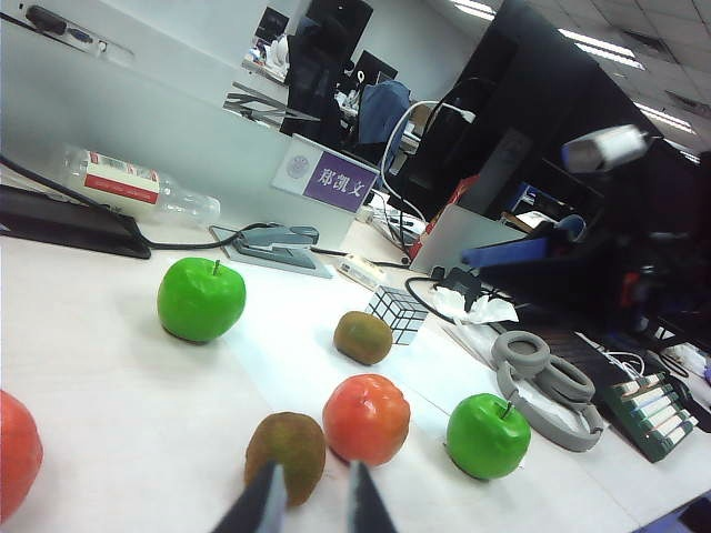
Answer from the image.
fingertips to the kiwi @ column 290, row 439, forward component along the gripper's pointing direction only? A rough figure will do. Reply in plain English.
Something like 0.19m.
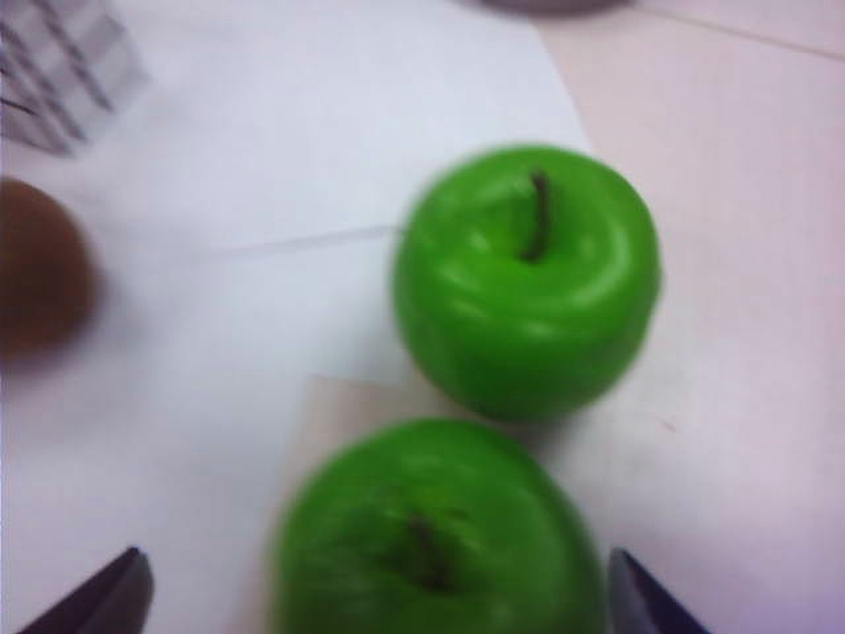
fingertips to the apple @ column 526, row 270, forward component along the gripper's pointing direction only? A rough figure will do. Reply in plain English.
Something like 0.08m.
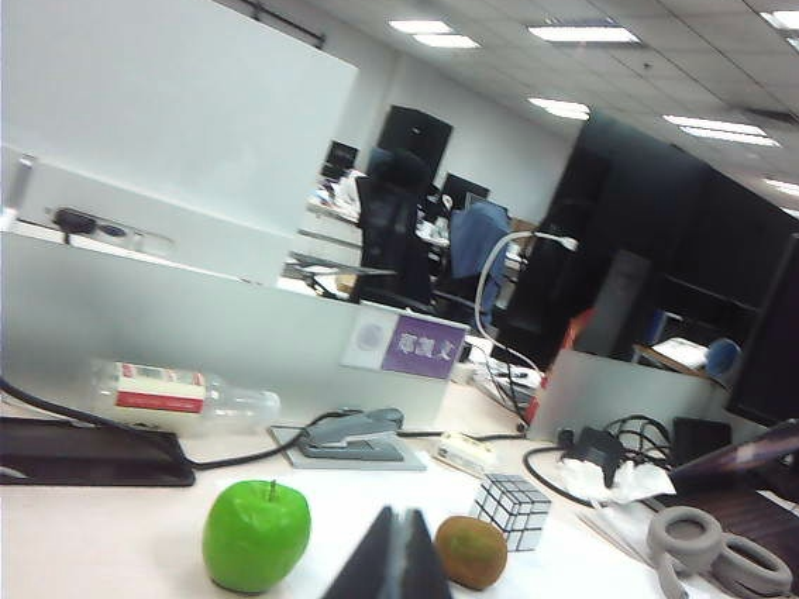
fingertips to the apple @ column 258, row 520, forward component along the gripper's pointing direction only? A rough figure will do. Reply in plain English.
Something like 0.25m.
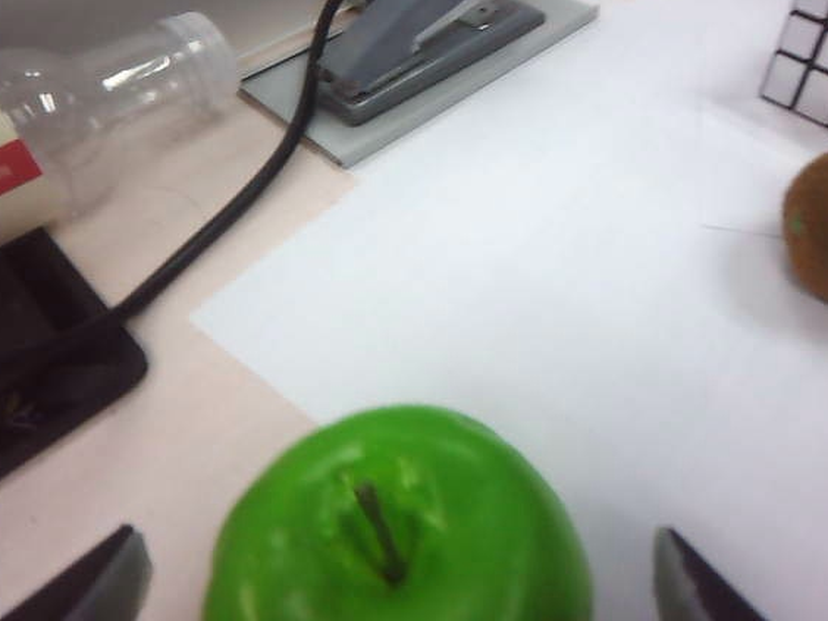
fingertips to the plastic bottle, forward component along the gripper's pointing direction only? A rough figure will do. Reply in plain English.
Something like 0.19m.
